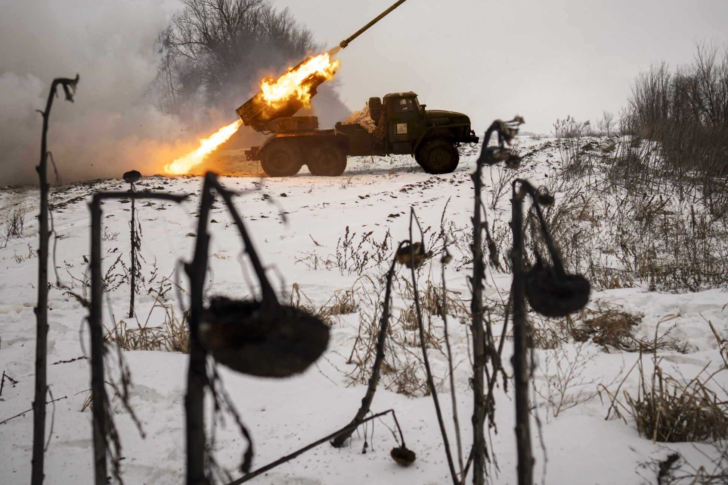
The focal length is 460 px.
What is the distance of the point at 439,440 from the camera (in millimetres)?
1862

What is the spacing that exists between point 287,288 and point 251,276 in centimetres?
84

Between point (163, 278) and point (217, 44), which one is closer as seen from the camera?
point (163, 278)

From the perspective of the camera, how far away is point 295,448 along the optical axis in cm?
185

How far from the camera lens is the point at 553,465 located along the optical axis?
168 centimetres

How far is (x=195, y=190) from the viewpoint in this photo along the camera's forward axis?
10.3 m

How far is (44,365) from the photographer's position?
1.03 m

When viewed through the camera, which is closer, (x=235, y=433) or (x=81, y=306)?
(x=235, y=433)

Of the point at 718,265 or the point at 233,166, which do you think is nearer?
the point at 718,265

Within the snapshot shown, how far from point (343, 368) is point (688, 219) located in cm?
594

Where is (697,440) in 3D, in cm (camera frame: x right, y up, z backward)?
(130, -77, -181)

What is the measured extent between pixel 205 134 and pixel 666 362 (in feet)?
84.3

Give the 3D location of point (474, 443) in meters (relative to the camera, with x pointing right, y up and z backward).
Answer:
(0.29, -0.52, -1.22)

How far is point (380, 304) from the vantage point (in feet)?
9.54

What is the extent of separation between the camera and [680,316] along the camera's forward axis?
10.6 ft

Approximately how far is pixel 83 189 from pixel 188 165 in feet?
12.8

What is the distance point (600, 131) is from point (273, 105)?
11.1m

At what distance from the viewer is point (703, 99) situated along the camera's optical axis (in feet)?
42.6

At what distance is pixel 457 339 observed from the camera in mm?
3027

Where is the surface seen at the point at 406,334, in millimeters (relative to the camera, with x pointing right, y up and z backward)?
(292, -616, -3163)

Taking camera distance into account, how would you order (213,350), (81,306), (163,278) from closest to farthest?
(213,350), (81,306), (163,278)

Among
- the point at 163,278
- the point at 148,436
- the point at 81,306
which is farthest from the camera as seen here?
the point at 163,278

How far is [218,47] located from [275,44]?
3.30 meters
